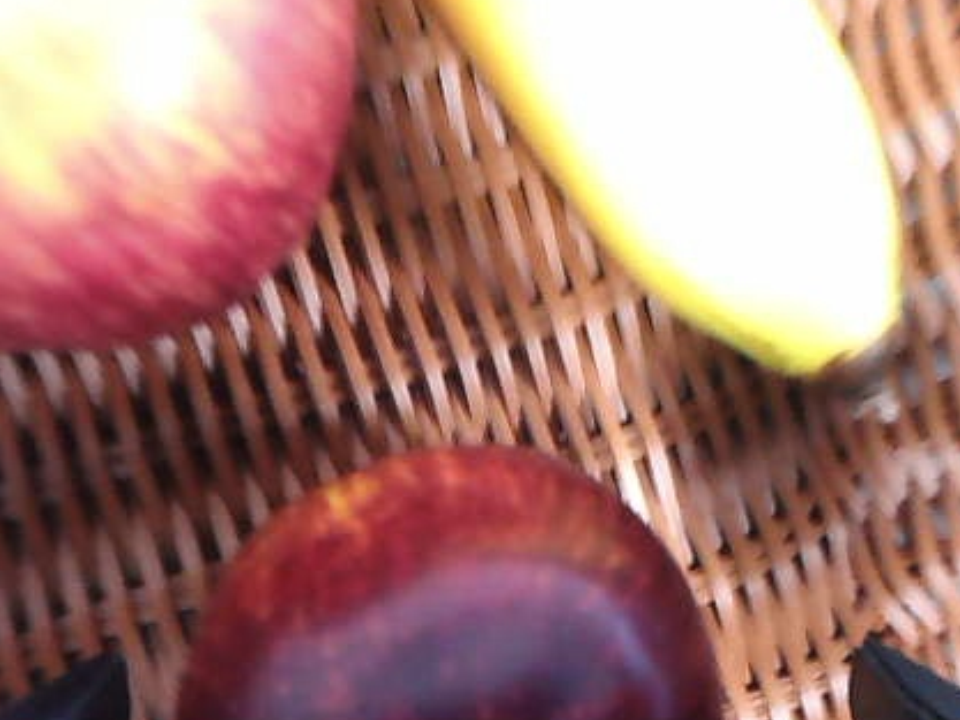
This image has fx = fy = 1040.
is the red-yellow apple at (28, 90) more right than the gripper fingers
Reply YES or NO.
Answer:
NO
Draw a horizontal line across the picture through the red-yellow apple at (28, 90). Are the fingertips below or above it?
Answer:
below
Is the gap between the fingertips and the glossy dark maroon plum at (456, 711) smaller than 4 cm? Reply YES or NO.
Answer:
YES
